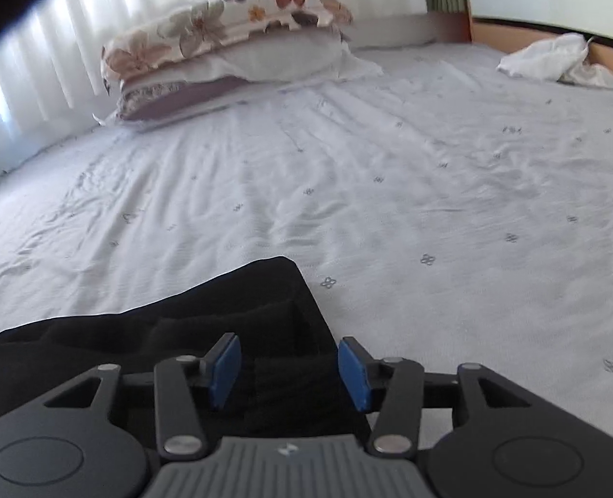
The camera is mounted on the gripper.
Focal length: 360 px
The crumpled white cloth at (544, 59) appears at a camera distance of 0.651 meters.
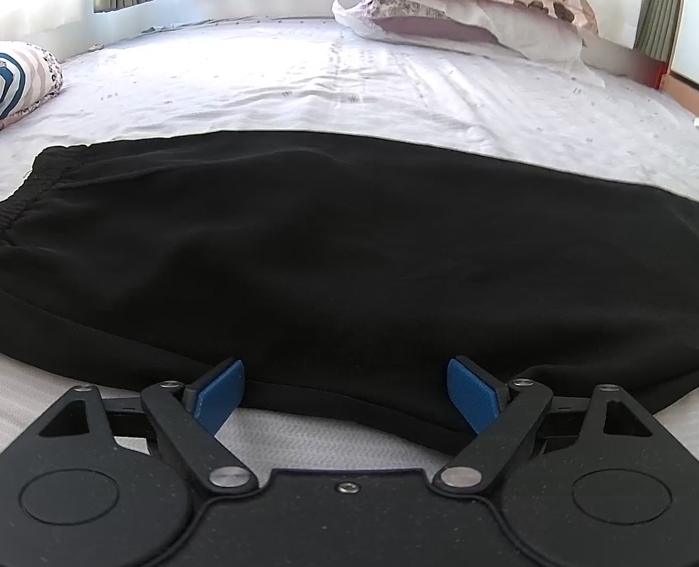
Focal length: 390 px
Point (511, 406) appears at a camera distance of 0.085 meters.
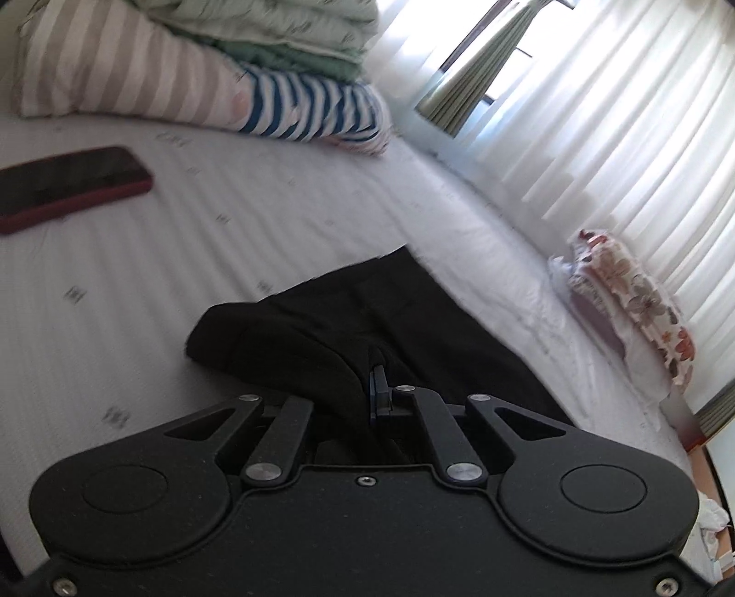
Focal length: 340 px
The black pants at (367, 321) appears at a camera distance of 0.298 meters.
